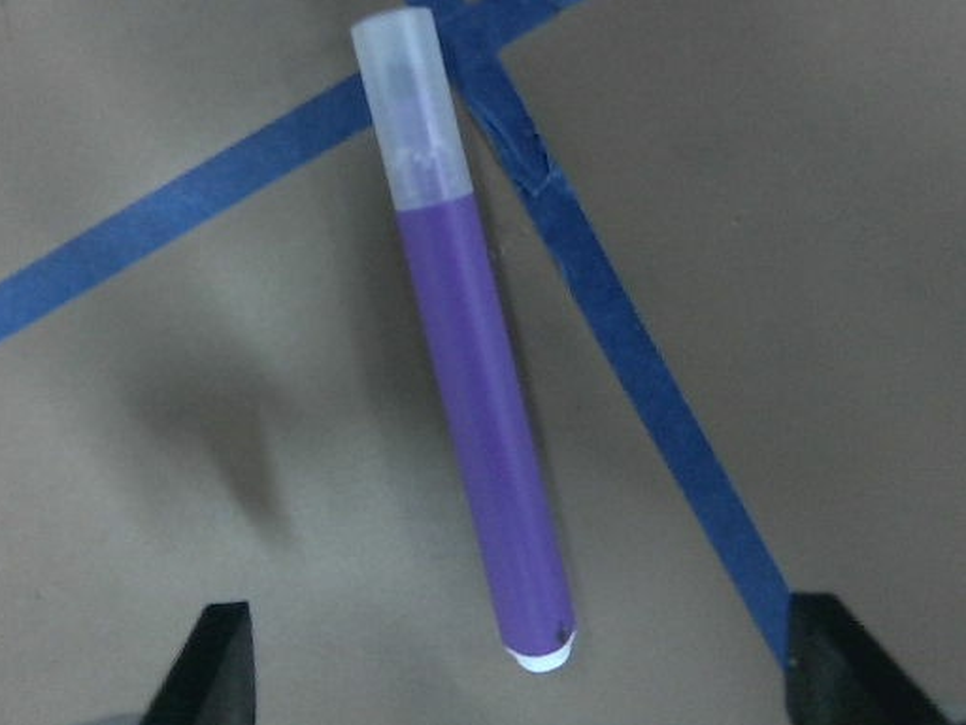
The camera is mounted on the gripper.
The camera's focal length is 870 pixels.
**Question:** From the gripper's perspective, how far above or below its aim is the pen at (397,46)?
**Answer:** Up by 10.4cm

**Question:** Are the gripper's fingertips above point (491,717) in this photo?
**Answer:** Yes

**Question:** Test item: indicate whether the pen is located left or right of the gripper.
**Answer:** Left

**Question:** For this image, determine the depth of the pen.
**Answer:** Approx. 16.0cm

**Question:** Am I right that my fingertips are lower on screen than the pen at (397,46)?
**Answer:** Yes

